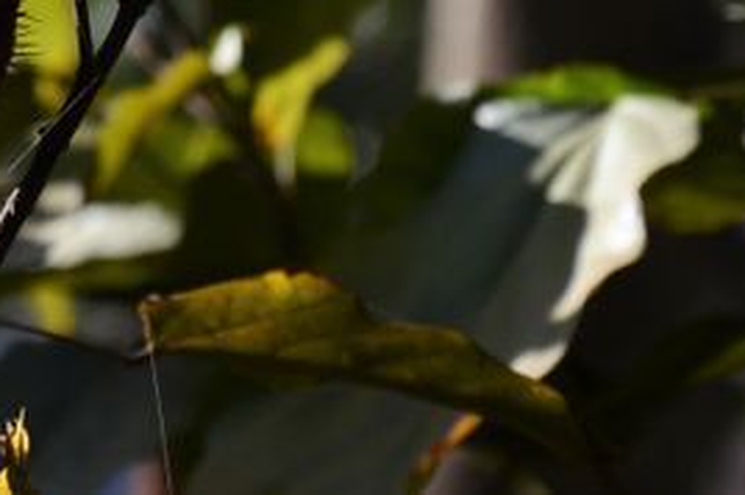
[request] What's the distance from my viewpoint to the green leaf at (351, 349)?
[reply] 66.8 centimetres
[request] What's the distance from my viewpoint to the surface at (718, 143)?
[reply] 73.8 centimetres
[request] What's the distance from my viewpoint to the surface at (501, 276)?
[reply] 71.0 centimetres
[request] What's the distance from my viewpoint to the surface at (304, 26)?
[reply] 80.0 centimetres
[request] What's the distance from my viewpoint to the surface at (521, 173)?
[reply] 72.8 centimetres
